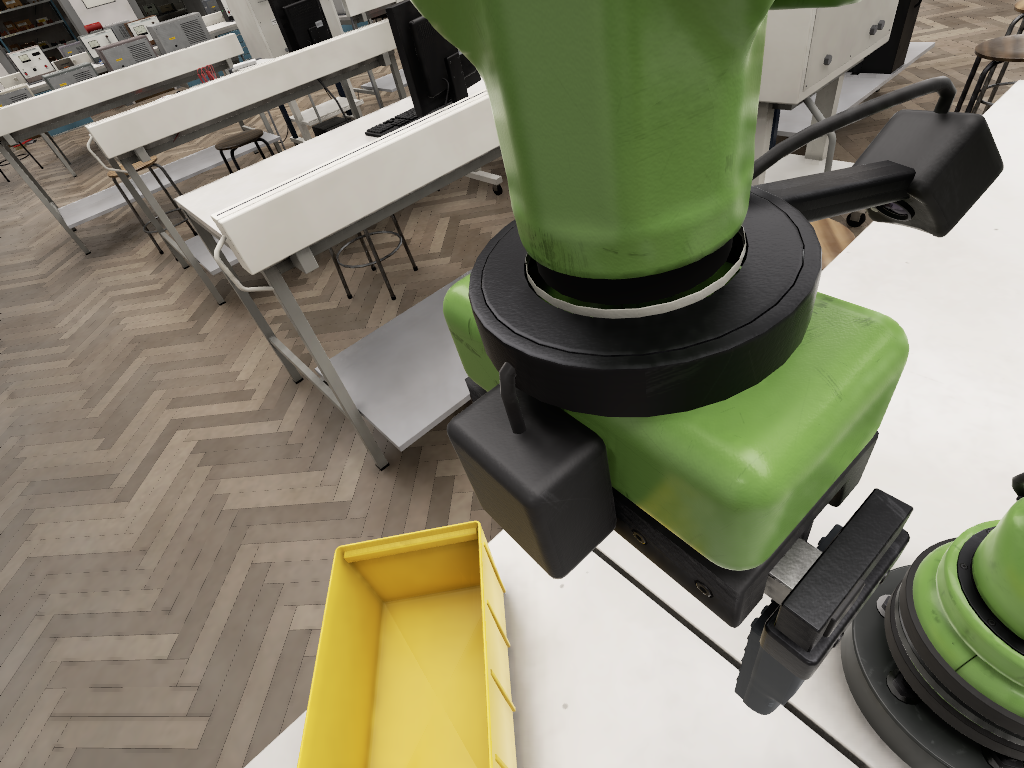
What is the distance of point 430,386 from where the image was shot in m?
1.796

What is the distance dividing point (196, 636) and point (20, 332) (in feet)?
10.055

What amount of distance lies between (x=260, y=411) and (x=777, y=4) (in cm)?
256.1

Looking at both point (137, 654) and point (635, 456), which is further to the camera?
point (137, 654)

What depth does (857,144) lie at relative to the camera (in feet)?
10.148

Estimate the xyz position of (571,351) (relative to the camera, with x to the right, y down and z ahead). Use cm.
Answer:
(1.0, -0.6, 9.1)

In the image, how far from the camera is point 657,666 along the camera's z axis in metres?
0.510

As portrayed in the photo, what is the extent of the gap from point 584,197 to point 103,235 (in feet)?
18.863

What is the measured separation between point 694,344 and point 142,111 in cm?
324.7

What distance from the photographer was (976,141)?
13.1 cm

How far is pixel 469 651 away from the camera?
1.803ft

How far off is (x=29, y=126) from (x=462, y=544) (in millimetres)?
4928

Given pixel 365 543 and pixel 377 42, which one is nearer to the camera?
pixel 365 543

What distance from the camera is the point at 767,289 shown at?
91 mm

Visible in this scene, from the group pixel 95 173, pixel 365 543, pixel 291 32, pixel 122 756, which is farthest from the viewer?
pixel 95 173

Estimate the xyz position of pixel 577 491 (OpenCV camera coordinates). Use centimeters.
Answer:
(1.3, 2.2, 10.7)

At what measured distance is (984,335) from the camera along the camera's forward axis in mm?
727

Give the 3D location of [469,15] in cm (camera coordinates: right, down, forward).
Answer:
(-0.6, -5.4, 7.6)

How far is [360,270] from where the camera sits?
10.301 feet

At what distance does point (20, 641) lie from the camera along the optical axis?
172.8cm

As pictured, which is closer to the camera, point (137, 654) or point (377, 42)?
point (137, 654)

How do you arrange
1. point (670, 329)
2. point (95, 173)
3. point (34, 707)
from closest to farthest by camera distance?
1. point (670, 329)
2. point (34, 707)
3. point (95, 173)

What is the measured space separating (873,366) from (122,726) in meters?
2.031
